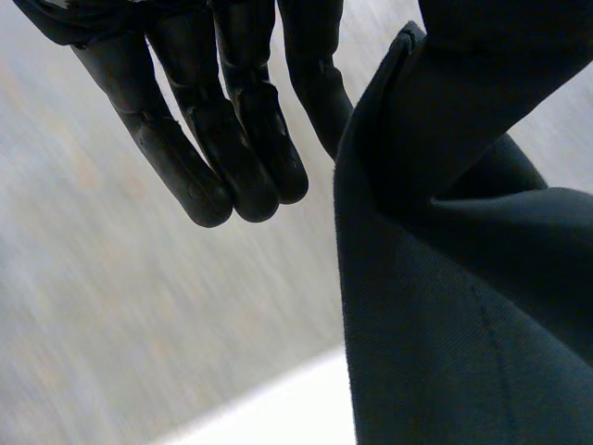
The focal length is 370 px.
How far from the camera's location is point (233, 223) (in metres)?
0.58

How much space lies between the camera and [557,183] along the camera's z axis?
2.549 feet

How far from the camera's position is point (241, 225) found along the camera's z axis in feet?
1.91

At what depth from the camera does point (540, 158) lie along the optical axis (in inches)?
29.61

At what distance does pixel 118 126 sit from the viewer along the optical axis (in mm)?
508
